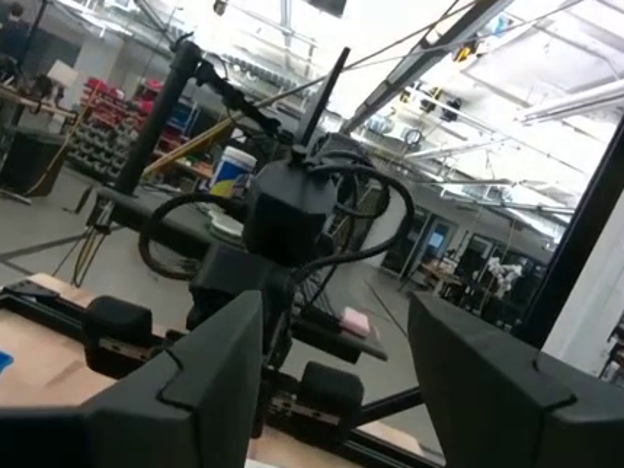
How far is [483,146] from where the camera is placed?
455.5cm

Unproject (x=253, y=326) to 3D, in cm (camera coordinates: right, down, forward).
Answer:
(-1.1, 1.7, 8.9)

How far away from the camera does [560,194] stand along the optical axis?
4.636 metres

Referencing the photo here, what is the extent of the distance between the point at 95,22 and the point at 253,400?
5.260 meters

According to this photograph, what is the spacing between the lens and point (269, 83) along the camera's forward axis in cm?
464.7

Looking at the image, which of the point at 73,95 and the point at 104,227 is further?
the point at 73,95

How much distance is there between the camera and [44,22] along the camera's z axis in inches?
158.71

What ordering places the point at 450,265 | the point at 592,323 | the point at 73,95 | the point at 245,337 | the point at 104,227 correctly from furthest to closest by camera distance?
the point at 450,265
the point at 73,95
the point at 592,323
the point at 104,227
the point at 245,337

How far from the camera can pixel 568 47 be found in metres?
3.110

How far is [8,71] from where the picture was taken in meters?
3.858

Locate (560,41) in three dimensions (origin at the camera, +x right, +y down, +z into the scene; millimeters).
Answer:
(1621, -1259, 3104)

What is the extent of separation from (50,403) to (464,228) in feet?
15.075

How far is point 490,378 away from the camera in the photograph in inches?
2.81

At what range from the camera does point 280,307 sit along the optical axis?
286 mm

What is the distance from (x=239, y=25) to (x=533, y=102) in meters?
2.783

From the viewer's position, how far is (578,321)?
3.485 metres

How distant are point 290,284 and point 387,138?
4610 mm

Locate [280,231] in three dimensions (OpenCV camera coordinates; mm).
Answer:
(-23, -1, 326)

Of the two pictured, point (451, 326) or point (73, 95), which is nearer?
point (451, 326)

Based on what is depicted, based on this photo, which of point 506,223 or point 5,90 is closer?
point 5,90

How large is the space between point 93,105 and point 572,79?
3956 millimetres

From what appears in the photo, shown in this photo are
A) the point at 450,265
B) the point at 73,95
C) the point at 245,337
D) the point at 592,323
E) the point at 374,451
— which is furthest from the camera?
the point at 450,265

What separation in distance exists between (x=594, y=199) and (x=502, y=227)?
4.471 meters
